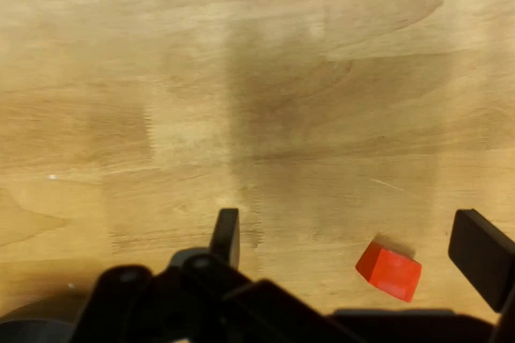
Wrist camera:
real length of the orange block located at (390,271):
0.051 m
width of the orange block located at (390,271) in scene:
0.033 m
the orange block located at (390,271) camera distance:
0.322 m
